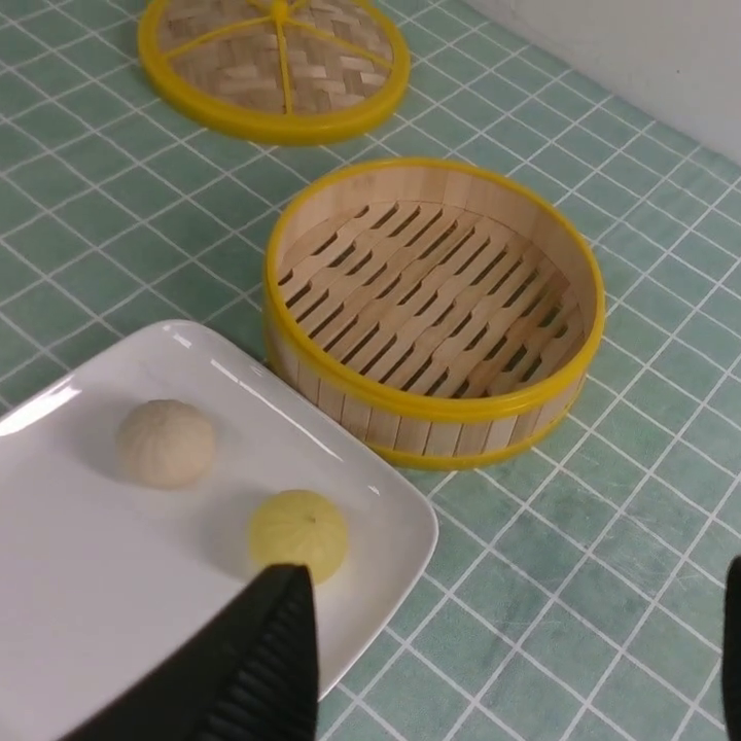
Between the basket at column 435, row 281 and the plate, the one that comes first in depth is the plate.
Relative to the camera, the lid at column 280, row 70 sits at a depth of 766 millimetres.
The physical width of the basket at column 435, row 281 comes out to 228 millimetres.
